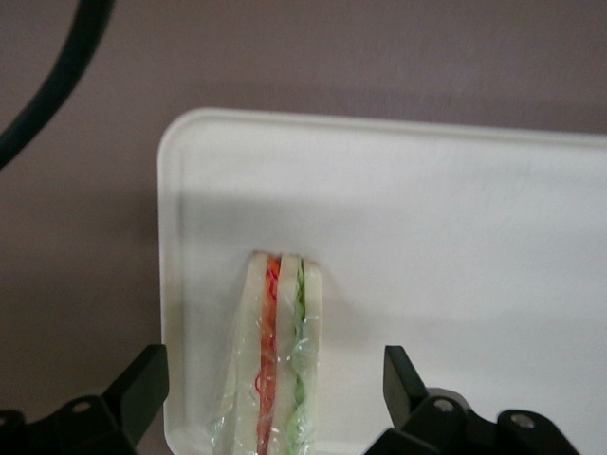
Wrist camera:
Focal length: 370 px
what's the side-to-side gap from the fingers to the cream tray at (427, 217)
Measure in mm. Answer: Right 91mm
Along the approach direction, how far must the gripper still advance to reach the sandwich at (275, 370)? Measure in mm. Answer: 55mm
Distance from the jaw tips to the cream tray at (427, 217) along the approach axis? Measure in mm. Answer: 83mm
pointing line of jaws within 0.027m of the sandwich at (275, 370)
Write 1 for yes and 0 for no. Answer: 0
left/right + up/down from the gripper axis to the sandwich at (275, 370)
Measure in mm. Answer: Left 6mm; down 42mm
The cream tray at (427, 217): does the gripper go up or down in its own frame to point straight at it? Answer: Up
